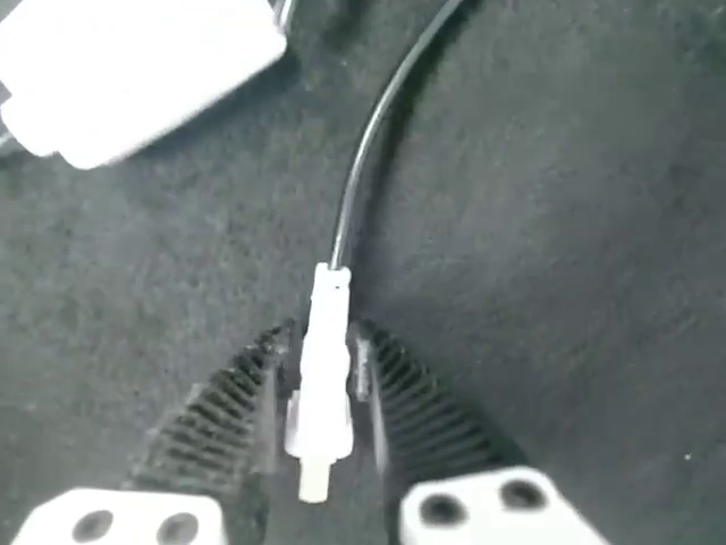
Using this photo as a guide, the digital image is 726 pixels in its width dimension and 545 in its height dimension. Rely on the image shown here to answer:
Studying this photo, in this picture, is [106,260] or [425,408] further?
[106,260]

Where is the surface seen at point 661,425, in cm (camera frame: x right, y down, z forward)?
(7.8, 4.1, 13.3)

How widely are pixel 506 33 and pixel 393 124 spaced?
3.0cm

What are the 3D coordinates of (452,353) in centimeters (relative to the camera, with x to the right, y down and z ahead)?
(2.3, 2.1, 12.6)

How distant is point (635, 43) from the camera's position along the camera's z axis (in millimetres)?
109

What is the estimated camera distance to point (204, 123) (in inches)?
4.47

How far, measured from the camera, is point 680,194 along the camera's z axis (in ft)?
0.384

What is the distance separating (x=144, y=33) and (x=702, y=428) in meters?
0.157

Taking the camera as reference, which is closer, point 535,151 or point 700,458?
point 535,151

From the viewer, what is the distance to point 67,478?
13.2 cm

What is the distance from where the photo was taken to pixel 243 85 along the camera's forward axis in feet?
0.366

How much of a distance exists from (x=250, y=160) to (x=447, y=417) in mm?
68

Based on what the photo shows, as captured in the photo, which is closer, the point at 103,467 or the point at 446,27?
the point at 446,27

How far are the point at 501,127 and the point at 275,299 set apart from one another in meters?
0.064

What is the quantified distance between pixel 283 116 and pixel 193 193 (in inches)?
1.05

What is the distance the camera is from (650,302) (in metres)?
0.124

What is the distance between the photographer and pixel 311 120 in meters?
0.113

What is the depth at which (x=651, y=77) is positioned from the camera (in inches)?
4.36

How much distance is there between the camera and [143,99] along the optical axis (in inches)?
3.76

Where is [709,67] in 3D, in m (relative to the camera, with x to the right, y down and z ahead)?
(0.076, -0.043, 0.110)

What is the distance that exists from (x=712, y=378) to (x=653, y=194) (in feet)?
0.168
